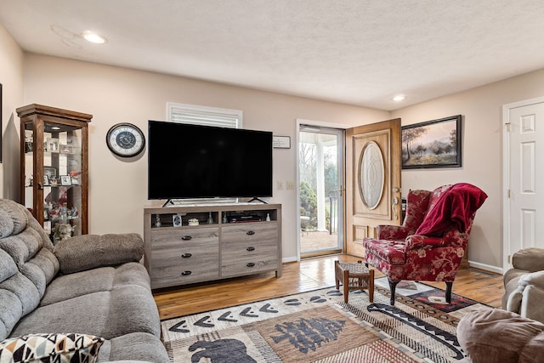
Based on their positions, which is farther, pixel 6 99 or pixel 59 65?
pixel 59 65

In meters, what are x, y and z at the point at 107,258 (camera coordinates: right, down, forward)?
(-1.26, 0.59, 2.16)

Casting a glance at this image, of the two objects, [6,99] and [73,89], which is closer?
[6,99]

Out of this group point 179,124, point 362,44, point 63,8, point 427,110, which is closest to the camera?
point 63,8

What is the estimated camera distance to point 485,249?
12.0ft

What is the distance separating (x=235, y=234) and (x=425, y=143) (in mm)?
3223

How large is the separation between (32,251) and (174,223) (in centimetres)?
131

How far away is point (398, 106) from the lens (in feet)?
15.6

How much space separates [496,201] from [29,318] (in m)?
4.57

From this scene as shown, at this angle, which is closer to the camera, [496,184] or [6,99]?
[6,99]

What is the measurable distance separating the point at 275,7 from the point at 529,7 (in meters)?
1.82

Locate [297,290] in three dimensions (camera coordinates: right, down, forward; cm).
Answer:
(27, 113, 294)

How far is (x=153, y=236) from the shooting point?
2809 millimetres

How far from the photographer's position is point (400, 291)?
288 cm

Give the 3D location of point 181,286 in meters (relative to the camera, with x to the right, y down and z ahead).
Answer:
(-0.98, 1.14, 3.07)

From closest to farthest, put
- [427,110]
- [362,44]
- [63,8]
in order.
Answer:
1. [63,8]
2. [362,44]
3. [427,110]

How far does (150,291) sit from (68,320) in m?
0.55

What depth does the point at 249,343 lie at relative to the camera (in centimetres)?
193

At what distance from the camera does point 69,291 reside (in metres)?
1.65

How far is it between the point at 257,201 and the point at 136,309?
235 centimetres

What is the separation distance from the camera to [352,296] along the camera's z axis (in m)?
2.75

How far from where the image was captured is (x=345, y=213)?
459cm

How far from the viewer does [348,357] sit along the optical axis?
5.84ft
